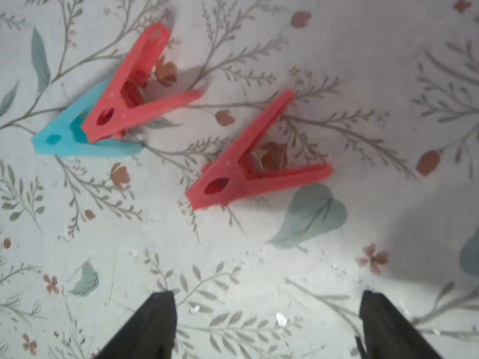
tool tip to the teal clothespin near (x=60, y=140), distance please
Report lengths in centimeters. Digits only.
11.2
Is the gripper going to be short of the lone red clothespin near (x=249, y=168) even after moving 4.3cm in the direction it points? (yes/no)
no
What translation, sideways and vertical only, points the jaws at the lone red clothespin near (x=249, y=168), in centimeters? Digits only. Count left and up as positive.
0.7, 3.1
